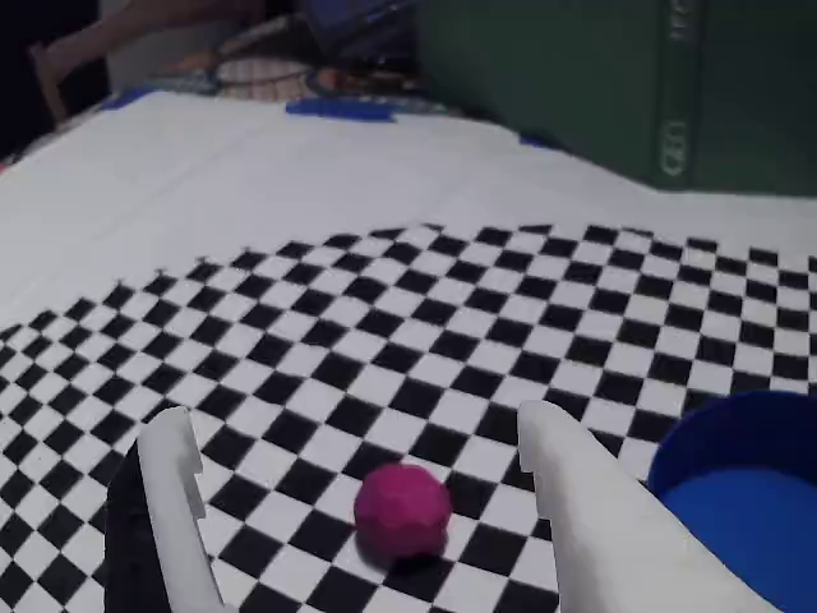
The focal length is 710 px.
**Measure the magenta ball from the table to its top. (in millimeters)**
approximately 31 mm

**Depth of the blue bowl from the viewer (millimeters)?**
approximately 257 mm

